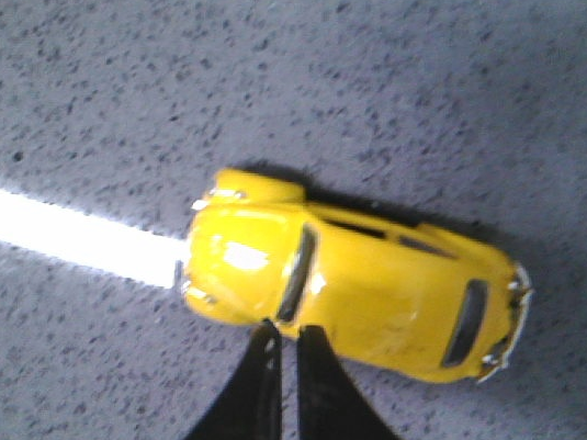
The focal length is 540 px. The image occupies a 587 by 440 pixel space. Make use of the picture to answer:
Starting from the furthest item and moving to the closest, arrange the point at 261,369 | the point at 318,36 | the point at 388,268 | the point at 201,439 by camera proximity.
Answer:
the point at 318,36
the point at 388,268
the point at 261,369
the point at 201,439

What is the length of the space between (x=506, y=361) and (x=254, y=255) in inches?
3.86

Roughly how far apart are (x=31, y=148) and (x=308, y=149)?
0.318ft

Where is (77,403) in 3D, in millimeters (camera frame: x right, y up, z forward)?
(-78, -66, 194)

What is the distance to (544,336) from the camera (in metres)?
0.189

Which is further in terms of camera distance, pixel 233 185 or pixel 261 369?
pixel 233 185

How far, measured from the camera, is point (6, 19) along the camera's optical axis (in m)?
0.183

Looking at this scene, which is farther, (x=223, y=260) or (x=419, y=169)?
(x=419, y=169)

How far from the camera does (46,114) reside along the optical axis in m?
0.186

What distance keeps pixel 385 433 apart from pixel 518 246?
0.130 meters

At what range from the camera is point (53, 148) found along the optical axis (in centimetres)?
18.7

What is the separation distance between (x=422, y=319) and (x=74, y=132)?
5.18 inches

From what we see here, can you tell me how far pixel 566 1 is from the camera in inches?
7.08

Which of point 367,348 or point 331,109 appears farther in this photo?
point 331,109

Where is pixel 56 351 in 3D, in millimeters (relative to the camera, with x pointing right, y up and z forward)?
(-85, -47, 192)

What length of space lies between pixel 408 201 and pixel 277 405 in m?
0.097

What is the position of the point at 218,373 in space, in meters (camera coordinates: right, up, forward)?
(-0.027, -0.055, 0.192)

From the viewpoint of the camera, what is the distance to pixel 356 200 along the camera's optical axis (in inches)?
7.34

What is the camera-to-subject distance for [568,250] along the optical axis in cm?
18.6

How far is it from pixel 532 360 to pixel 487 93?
9.3cm

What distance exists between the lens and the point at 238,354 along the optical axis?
192 mm

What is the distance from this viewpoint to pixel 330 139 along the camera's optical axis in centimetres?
18.5

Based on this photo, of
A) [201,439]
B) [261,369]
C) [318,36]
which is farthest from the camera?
[318,36]
